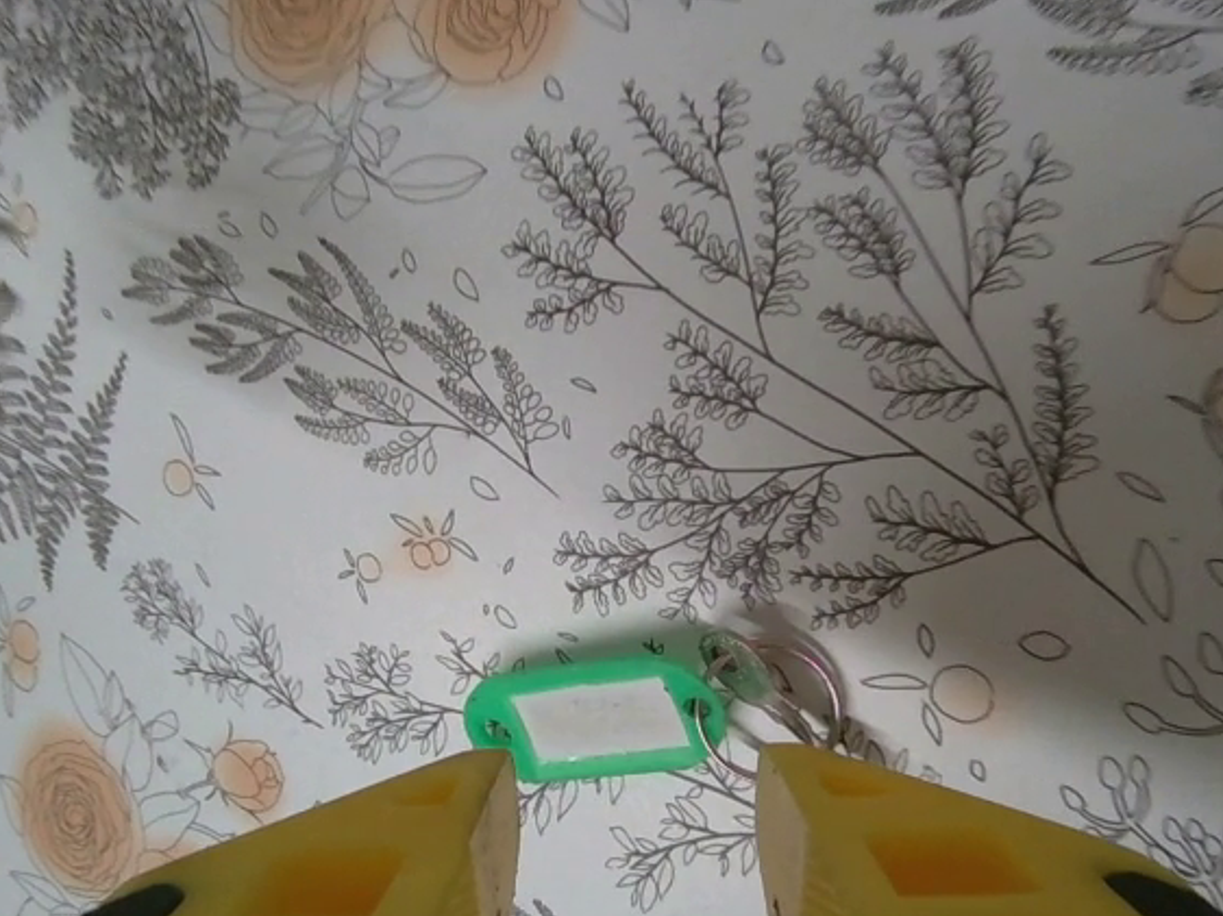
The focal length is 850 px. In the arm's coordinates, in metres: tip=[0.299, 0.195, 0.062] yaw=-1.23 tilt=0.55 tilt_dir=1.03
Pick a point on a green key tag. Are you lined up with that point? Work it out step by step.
Green key tag: at (588, 725)
Spot straight below the gripper: (742, 669)
Error right in the picture ~ -0.027 m
Error up in the picture ~ -0.011 m
Picture right, in the arm's axes = (cos(yaw), sin(yaw)) = (cos(-1.23), sin(-1.23)) = (0.334, -0.942)
Picture up, in the arm's axes = (-sin(yaw), cos(yaw)) = (0.942, 0.334)
Move = error right * picture right + error up * picture up = -0.027 * (0.334, -0.942) + (-0.011) * (0.942, 0.334) = (-0.019, 0.022) m
New position = tip + move = (0.299, 0.195) + (-0.019, 0.022) = (0.280, 0.217) m
Distance to move = sqrt((-0.019)**2 + 0.022**2) = 0.029 m
Lined up (within 0.02 m)? 0.029 >= 0.02, so no
